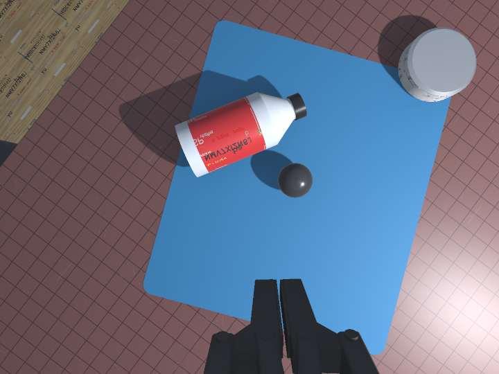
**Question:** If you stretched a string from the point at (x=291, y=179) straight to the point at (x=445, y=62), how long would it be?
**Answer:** 23.5 centimetres

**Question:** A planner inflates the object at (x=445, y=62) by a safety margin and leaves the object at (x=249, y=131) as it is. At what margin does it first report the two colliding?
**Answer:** 13.7 centimetres

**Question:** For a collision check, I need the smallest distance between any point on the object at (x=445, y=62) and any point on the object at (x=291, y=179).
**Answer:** 16.6 centimetres

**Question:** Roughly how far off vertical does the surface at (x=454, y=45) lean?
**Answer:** 90°

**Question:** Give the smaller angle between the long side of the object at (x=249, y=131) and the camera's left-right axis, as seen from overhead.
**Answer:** 22°

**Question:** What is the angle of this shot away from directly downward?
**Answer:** 1°

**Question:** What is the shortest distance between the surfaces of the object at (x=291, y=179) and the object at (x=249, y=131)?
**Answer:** 2.8 centimetres

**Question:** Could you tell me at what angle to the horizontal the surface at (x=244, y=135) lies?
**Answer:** 23°

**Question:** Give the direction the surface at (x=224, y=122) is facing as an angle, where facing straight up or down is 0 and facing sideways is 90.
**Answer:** 16°

